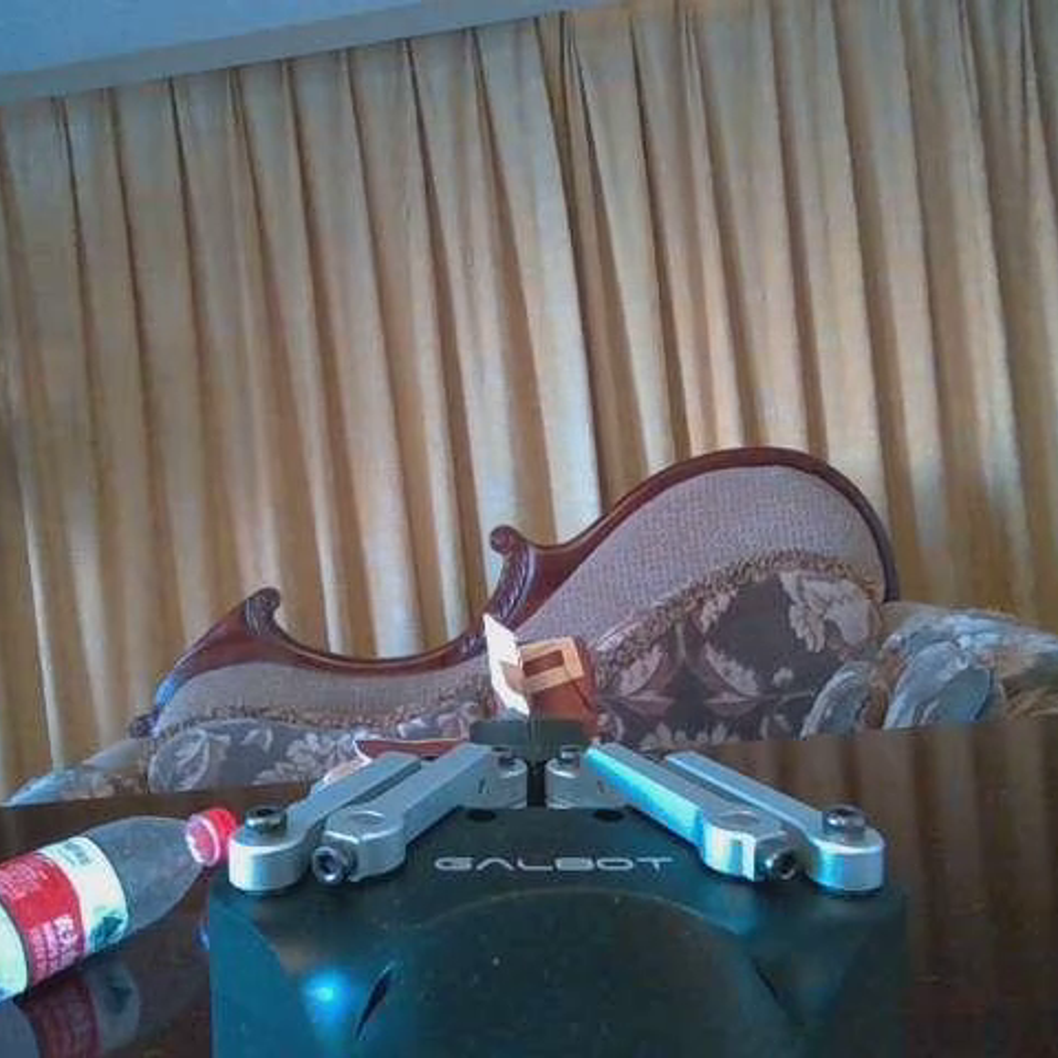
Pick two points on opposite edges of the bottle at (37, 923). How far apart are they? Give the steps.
Physical size ~ 6.3 cm
Opposite edges: (7, 860), (59, 969)
Apparent size = sqrt((59 - 7)**2 + (969 - 860)**2) = 121 px
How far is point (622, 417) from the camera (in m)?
2.42
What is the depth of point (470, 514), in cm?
243.8
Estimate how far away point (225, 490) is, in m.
2.49
